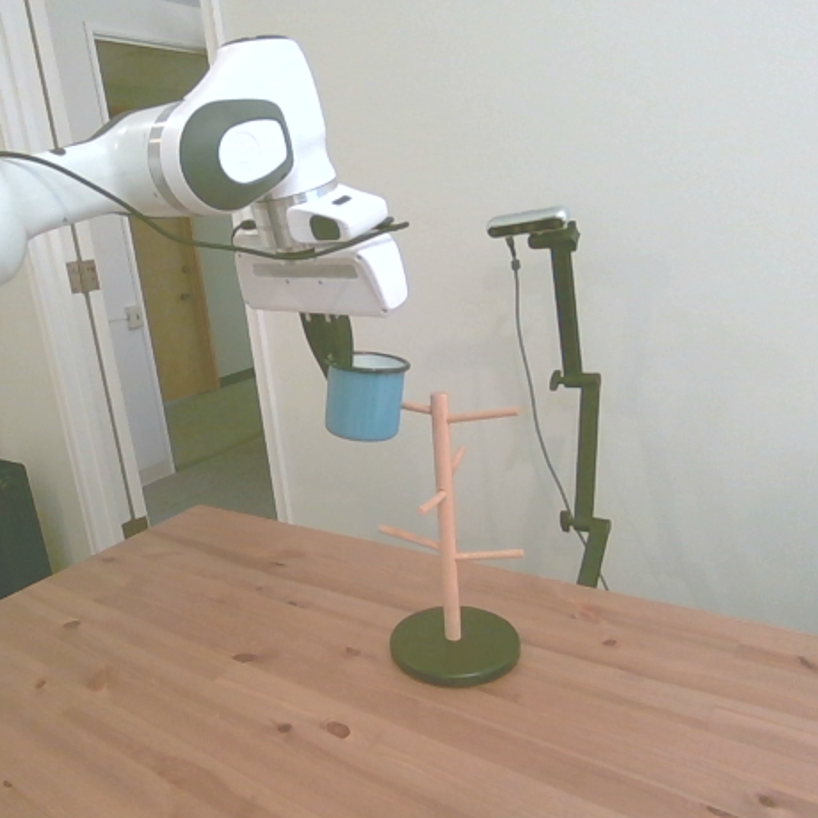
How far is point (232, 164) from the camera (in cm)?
56.4
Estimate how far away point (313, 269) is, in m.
0.69
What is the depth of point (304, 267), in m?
0.70
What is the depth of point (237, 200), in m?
0.58
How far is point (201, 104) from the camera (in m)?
0.55
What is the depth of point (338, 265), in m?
0.67
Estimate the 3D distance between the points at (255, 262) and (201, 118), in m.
0.21
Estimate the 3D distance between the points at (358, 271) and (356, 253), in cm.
2.6
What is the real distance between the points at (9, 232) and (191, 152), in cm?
16.1
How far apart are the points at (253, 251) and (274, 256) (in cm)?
2.9
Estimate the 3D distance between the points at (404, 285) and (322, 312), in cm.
9.8
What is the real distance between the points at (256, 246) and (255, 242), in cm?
0.4
